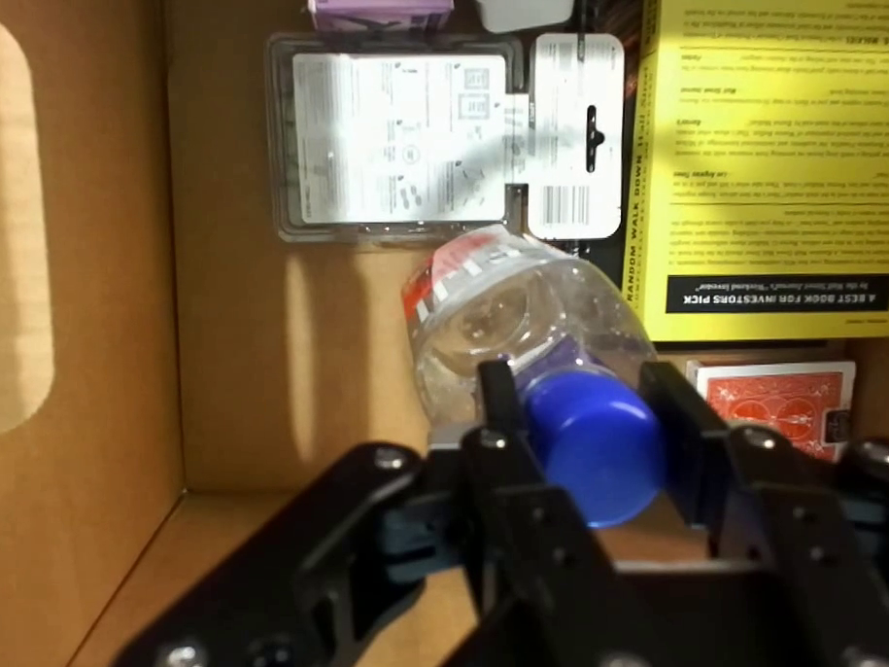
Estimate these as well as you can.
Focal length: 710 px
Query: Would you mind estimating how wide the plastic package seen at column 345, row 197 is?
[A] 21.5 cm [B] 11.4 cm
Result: B
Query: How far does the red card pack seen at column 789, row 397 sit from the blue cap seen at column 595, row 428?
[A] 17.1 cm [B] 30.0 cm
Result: B
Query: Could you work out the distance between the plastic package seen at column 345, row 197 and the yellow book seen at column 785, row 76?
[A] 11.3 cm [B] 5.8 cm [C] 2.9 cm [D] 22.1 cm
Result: D
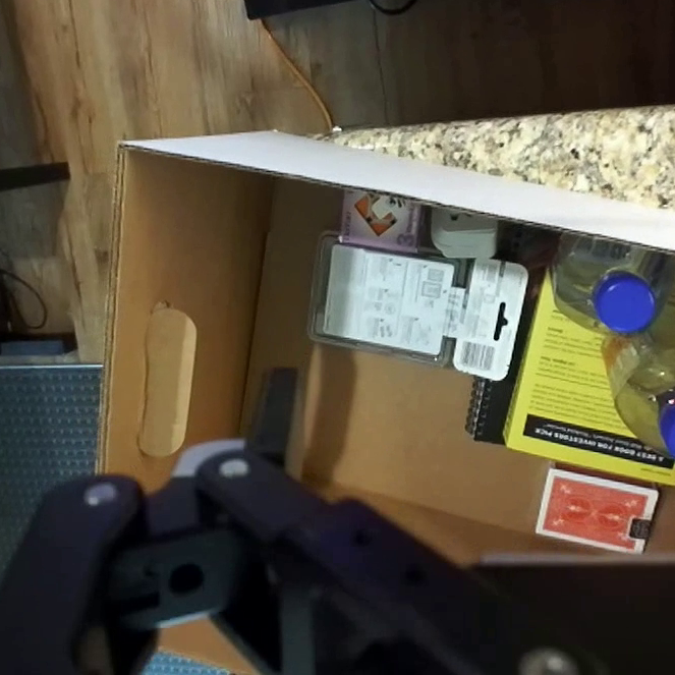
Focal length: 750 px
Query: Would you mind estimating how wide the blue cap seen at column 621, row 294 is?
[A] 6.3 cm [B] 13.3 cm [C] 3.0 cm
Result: C
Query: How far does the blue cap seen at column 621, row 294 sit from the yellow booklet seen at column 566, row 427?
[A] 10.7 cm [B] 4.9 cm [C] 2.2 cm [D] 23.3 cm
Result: D
